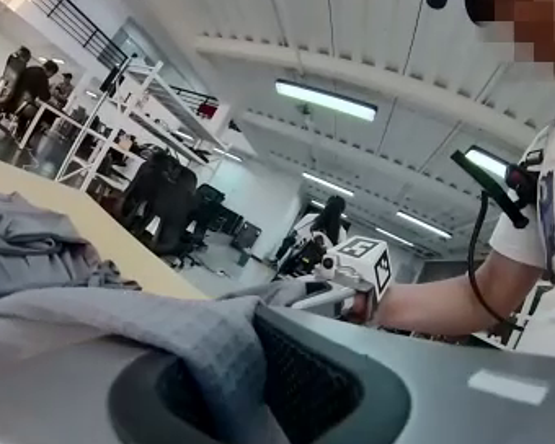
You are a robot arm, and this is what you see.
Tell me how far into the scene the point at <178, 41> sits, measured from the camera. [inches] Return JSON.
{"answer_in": 97.8}

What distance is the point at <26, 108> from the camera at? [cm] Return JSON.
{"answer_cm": 199.2}

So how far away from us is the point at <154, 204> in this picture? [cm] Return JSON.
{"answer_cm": 207.1}

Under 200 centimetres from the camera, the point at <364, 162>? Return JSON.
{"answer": false}

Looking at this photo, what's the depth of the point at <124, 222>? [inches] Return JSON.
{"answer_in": 79.5}

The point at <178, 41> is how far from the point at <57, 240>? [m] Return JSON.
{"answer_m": 3.245}

